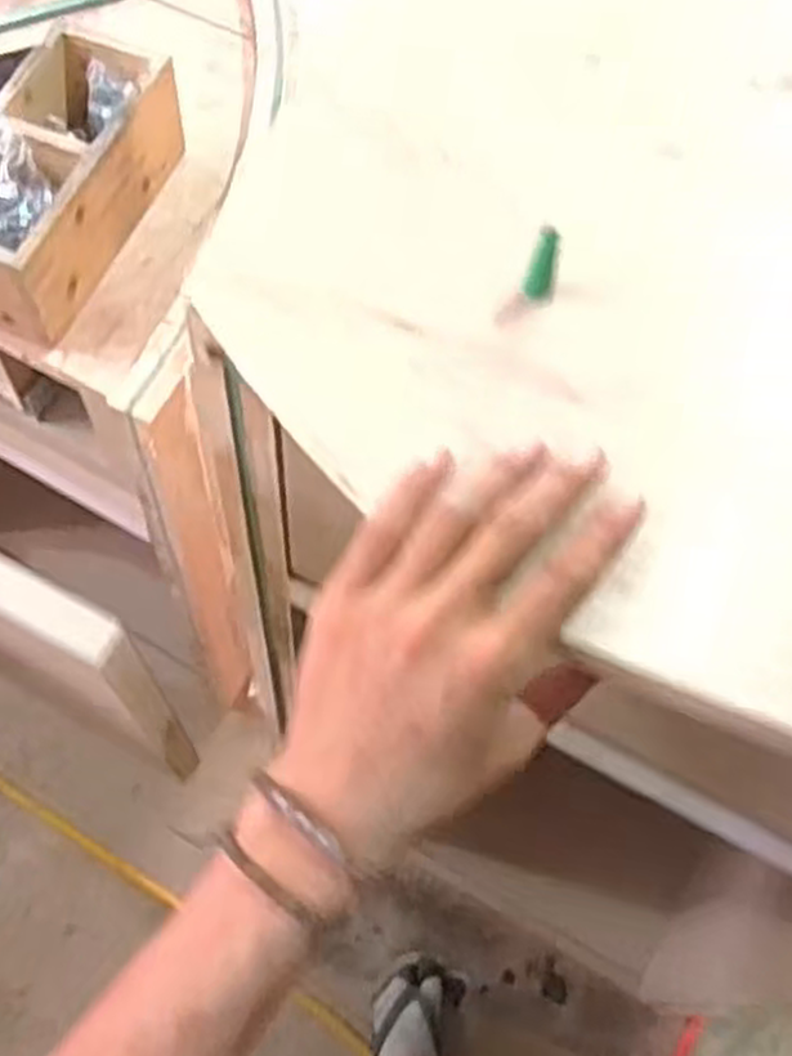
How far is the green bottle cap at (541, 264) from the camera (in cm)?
40.0
